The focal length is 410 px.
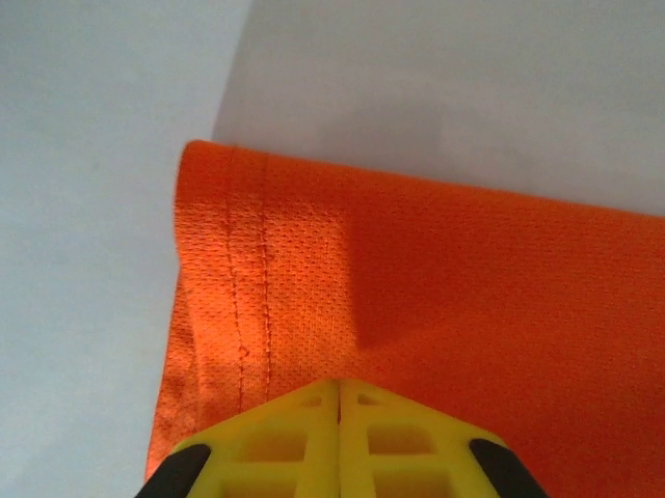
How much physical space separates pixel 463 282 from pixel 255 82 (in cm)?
6.7

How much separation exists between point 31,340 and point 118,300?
3.1 centimetres

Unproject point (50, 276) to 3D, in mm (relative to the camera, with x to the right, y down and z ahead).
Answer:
(-76, 8, 109)

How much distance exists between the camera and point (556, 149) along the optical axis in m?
0.09

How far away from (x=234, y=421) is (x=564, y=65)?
97 mm

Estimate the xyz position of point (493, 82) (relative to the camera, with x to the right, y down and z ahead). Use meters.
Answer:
(0.035, -0.036, 0.088)

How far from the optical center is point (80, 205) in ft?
0.34

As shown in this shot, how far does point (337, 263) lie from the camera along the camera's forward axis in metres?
0.09

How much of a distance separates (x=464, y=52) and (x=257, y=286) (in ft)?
0.22

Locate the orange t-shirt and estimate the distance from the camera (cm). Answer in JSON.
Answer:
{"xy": [436, 301], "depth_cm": 9.6}

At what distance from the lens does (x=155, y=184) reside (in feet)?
0.33

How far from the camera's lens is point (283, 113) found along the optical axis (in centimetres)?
9.4

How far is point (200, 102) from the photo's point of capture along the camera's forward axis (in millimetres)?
95

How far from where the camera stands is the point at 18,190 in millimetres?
104

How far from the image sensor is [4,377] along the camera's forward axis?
0.386 ft
